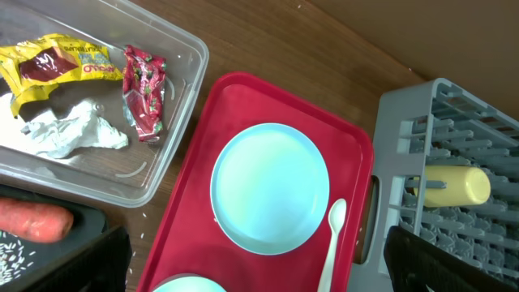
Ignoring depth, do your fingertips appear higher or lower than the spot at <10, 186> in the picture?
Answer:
Lower
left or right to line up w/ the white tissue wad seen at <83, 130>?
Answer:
Left
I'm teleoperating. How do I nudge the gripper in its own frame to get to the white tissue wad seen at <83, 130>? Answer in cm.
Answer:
20.2 centimeters to the left, 4.3 centimeters down and 20.6 centimeters forward
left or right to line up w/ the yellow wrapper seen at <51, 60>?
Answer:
Left
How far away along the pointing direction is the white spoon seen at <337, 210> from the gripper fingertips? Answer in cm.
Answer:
26.5 centimeters
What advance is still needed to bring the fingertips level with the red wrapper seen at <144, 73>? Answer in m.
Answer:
0.265 meters
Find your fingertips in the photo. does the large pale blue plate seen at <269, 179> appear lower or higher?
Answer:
Higher
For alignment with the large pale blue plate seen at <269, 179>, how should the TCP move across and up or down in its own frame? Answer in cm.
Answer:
1.5 centimeters to the right and 14.5 centimeters down
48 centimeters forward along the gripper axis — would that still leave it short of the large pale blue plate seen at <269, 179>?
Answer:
No
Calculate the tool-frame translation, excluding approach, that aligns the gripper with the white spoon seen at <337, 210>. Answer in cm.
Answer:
12.6 centimeters to the right and 20.7 centimeters down
